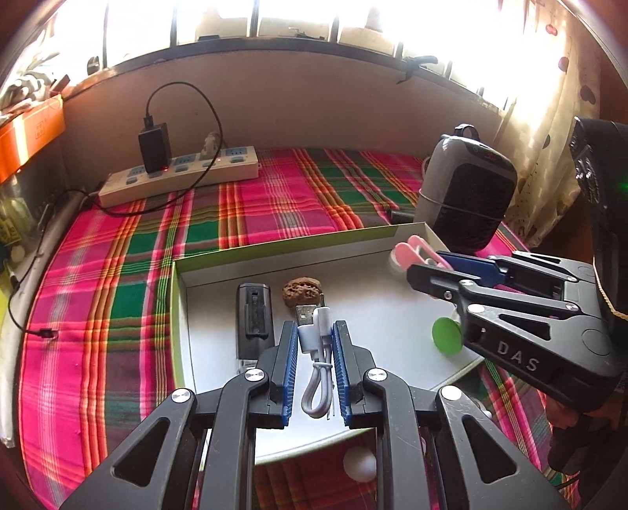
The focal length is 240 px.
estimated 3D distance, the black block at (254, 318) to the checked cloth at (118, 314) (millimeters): 133
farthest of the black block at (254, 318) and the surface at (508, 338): black block at (254, 318)
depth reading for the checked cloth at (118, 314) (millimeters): 159
